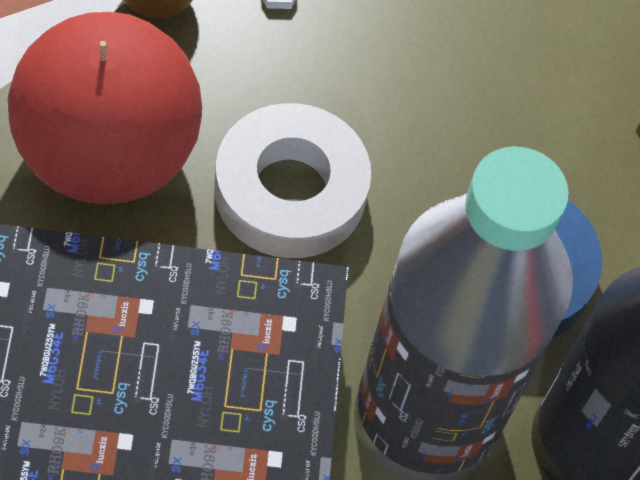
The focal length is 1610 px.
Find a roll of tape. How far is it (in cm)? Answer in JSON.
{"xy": [274, 214], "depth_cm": 68.0}
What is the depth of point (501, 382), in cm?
55.9
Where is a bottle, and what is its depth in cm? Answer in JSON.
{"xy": [466, 320], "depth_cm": 52.7}
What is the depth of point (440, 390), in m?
0.57
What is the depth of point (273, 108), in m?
0.70
